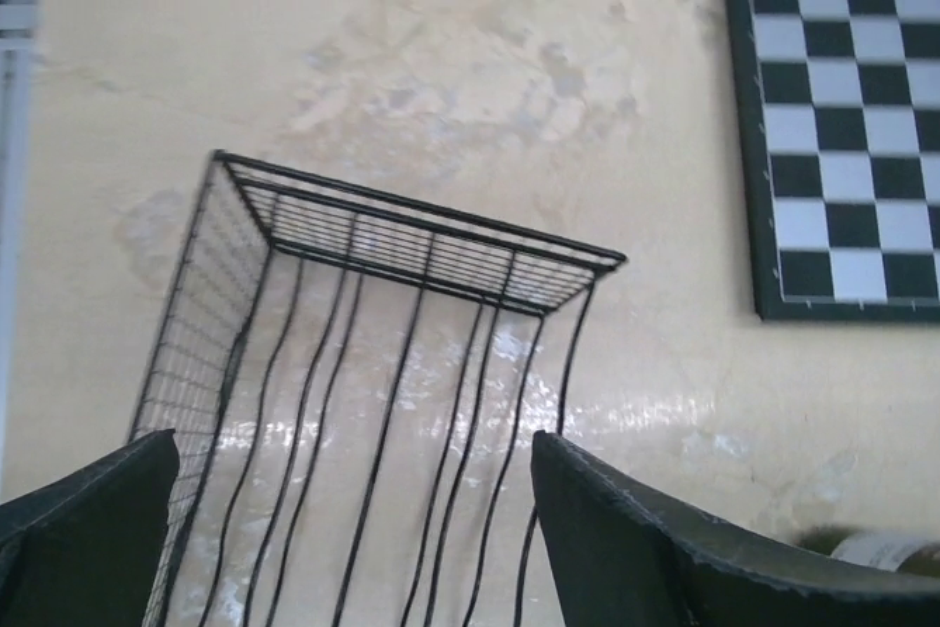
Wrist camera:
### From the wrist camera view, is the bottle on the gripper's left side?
no

